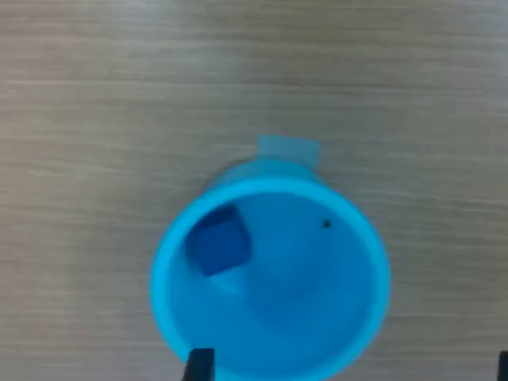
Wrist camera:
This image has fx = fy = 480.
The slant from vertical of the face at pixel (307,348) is 1°.
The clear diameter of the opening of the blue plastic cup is 90 mm.
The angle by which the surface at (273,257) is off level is 5°.
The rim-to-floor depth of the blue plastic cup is 67 mm.
